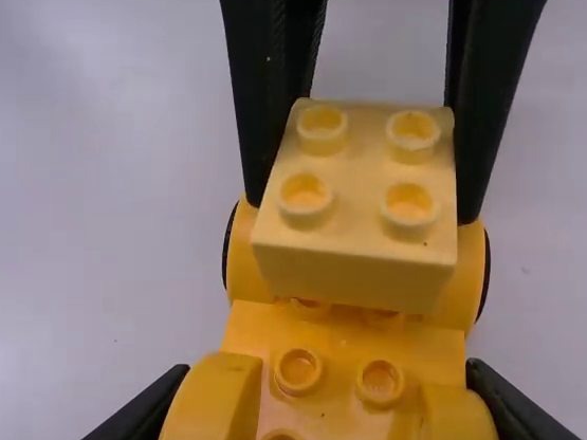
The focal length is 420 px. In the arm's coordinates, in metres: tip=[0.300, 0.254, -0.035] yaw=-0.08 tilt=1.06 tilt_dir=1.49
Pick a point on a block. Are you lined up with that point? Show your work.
Block: pixel (354, 228)
Spot straight below the gripper: (324, 386)
Offset right in the picture ≈ 0.005 m
Offset up in the picture ≈ 0.014 m
Picture right, in the arm's axes = (cos(yaw), sin(yaw)) = (cos(-0.08), sin(-0.08)) = (0.997, -0.080)
Picture up, in the arm's axes = (-sin(yaw), cos(yaw)) = (0.080, 0.997)
Move = offset right × picture right + offset up × picture up = 0.005 × (0.997, -0.080) + 0.014 × (0.080, 0.997) = (0.006, 0.014) m
New position = tip + move = (0.300, 0.254) + (0.006, 0.014) = (0.306, 0.268) m
Length of the move = √(0.006² + 0.014²) = 0.015 m
Lined up (within 0.02 m)? 0.015 < 0.02, so yes
